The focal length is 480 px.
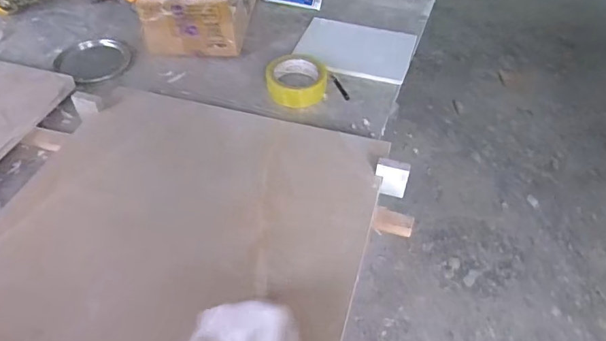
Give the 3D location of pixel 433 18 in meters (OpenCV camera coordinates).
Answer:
(0.709, -0.823, 2.616)

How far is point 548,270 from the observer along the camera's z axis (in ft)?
4.877

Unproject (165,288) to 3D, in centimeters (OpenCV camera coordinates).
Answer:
(-14.3, 12.3, 49.9)

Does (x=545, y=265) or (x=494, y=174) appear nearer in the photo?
(x=545, y=265)

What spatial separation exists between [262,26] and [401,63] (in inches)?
10.87

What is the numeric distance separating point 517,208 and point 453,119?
1.436 feet

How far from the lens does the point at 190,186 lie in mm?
596

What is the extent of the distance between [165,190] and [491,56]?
2.135 metres

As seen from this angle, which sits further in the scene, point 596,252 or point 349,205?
point 596,252

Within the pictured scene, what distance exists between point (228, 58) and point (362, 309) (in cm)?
89.9

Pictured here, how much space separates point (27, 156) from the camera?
0.688m

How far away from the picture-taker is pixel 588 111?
6.001 feet

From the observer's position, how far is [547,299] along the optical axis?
1.425 m

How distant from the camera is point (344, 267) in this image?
529 millimetres

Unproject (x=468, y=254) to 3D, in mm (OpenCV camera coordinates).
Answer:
(529, 268, 1541)

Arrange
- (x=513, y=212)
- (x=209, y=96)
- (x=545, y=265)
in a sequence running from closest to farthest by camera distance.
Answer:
1. (x=209, y=96)
2. (x=545, y=265)
3. (x=513, y=212)

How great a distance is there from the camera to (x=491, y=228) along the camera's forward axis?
162.1 centimetres

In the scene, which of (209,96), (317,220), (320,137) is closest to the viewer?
(317,220)

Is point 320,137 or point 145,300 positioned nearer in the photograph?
point 145,300

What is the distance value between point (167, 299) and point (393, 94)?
48.5cm

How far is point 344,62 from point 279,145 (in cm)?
27.3

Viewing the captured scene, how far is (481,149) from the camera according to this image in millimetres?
1832

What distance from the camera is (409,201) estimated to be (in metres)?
1.755
